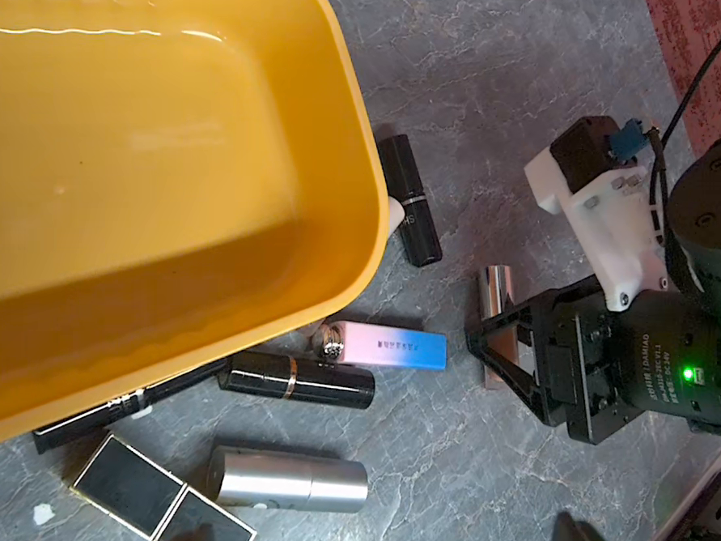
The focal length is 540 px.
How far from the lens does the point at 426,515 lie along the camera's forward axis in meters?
0.319

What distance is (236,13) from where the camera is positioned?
26.9 cm

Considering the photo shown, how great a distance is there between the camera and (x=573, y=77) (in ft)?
1.563

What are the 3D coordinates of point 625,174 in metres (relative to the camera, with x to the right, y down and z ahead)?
(0.128, -0.044, 0.256)

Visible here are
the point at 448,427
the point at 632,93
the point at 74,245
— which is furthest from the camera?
the point at 632,93

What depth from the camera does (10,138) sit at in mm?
229

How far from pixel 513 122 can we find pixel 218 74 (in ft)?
0.778

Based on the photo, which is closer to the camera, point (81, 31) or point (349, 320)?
point (81, 31)

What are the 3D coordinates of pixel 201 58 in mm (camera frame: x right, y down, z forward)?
(-81, -102, 280)

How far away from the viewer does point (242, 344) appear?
208mm

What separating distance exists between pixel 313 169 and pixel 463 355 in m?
0.153

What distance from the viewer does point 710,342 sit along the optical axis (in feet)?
0.761

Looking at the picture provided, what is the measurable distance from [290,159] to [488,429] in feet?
0.666

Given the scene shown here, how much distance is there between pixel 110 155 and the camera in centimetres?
25.0

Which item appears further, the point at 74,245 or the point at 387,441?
the point at 387,441

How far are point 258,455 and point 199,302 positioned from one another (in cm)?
7.1

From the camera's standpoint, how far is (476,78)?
40.4 cm
